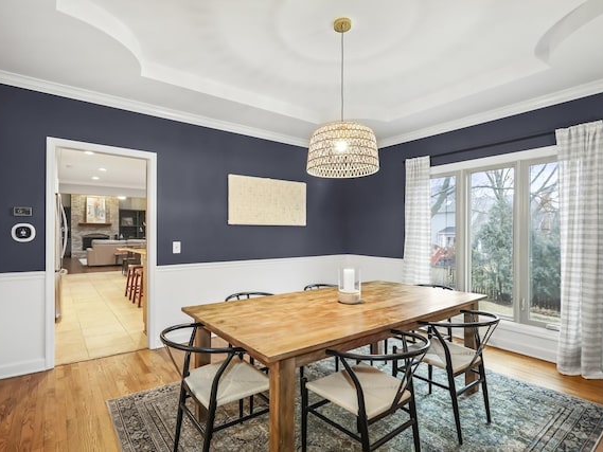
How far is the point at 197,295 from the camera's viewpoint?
3.76m

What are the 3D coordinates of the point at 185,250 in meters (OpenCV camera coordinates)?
(-1.33, 0.28, 3.71)

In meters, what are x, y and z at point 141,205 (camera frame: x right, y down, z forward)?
(-6.46, -0.81, 12.92)

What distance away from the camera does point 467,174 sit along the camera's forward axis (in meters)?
4.00

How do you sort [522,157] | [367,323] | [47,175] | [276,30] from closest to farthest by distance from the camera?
[367,323], [276,30], [47,175], [522,157]

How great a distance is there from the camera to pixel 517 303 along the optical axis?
3.56m

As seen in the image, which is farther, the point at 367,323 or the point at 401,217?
the point at 401,217

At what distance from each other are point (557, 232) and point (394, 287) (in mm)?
1758

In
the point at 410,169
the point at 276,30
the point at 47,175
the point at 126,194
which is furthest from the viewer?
the point at 126,194

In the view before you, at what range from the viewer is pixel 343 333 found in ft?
5.68

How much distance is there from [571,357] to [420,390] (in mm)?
1521

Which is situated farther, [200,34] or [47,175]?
[47,175]

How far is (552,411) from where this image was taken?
7.73 feet

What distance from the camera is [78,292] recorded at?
612 cm

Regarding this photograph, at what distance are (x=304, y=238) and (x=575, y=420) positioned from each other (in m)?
3.35

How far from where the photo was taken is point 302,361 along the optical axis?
1.58 m

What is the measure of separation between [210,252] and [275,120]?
178 cm

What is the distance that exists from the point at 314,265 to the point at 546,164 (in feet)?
9.90

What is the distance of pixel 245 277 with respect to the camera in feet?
13.6

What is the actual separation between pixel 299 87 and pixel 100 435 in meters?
3.32

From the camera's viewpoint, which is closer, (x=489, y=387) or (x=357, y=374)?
(x=357, y=374)

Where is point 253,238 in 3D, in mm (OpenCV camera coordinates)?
(-636, 168, 4286)

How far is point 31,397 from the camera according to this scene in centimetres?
242
